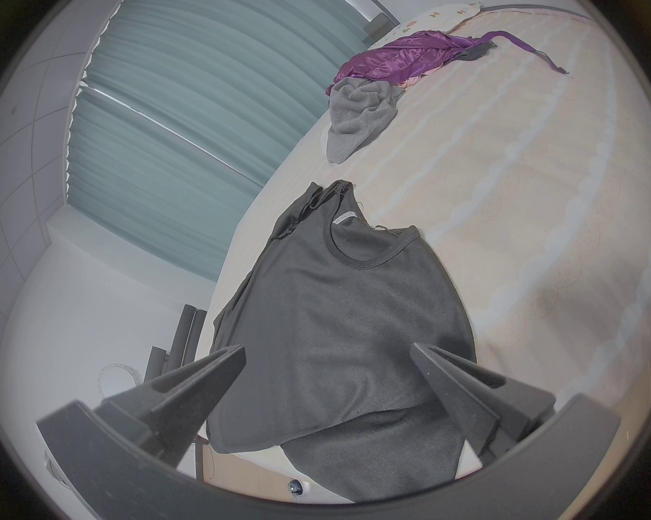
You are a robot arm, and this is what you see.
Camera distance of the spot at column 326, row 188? Roughly 321 mm
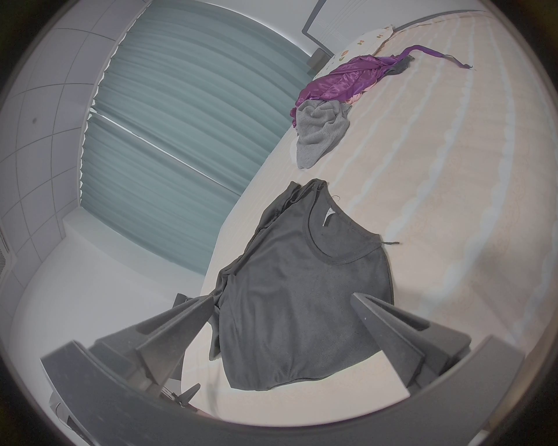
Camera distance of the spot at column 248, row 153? Roughly 1494 mm
